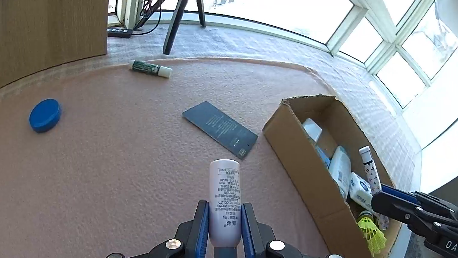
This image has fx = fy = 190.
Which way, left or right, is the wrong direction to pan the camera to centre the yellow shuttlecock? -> left
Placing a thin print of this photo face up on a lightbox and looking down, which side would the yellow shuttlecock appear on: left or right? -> right
